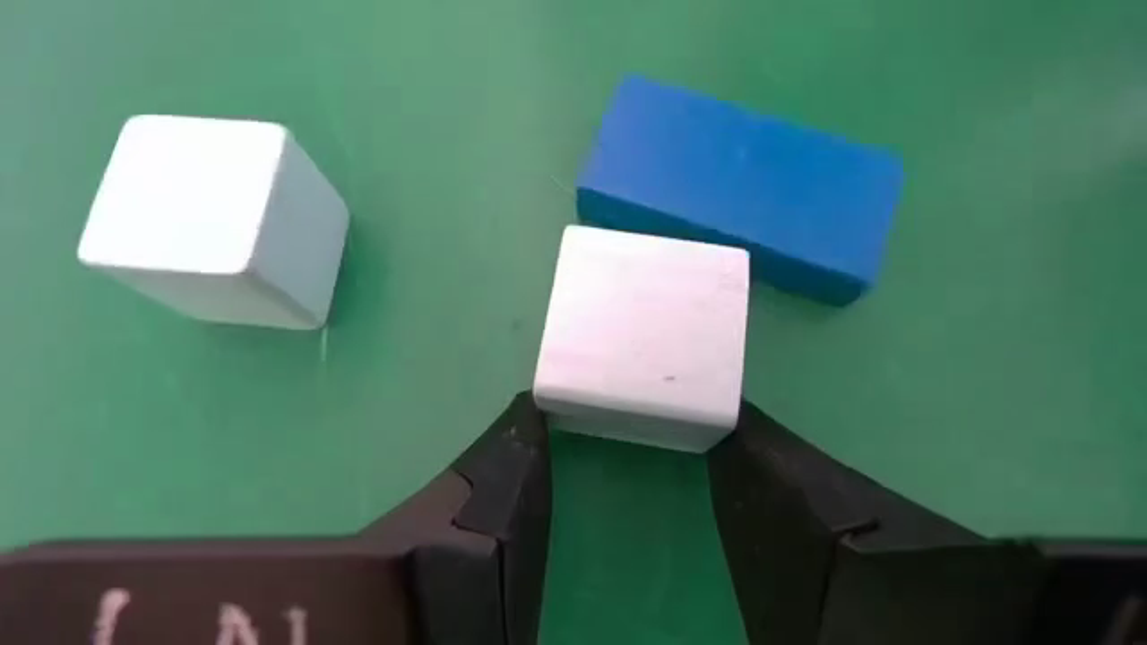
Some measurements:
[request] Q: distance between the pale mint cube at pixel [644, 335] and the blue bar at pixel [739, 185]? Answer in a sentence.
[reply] The distance separating the pale mint cube at pixel [644, 335] and the blue bar at pixel [739, 185] is roughly 4.2 cm.
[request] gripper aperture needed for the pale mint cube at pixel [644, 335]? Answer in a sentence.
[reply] The breadth of the pale mint cube at pixel [644, 335] is about 3.1 cm.
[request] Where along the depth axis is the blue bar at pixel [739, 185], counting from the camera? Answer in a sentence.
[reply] In this image, the depth of the blue bar at pixel [739, 185] is roughly 11.2 cm.
